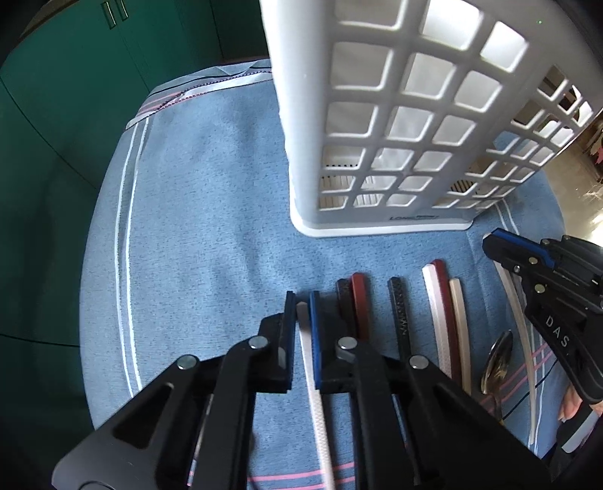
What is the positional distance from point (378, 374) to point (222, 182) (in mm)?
132

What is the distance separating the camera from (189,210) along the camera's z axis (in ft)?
0.43

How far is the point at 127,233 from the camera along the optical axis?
0.13m

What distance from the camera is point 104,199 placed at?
136 mm

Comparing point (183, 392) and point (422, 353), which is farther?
point (422, 353)

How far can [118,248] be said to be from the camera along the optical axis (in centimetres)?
12.3

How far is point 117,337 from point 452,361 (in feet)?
0.67

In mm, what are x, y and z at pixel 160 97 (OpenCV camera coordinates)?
(-148, -149, 176)

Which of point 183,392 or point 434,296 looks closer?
point 183,392

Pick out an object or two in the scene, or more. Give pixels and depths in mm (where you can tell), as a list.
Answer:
- white textured chopstick (307, 350)
- metal spoon (498, 358)
- white plastic lattice basket (377, 124)
- blue cloth (196, 211): 131 mm

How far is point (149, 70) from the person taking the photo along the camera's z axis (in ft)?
1.51

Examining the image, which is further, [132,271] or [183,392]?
[132,271]

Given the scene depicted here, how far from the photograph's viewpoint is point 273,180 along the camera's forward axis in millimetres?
137

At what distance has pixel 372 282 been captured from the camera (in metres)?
0.12

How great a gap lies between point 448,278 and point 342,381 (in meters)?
0.09

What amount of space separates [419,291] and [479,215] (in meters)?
0.08

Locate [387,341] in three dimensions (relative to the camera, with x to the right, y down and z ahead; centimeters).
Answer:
(4.5, 5.3, 10.6)

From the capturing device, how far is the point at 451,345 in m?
0.10
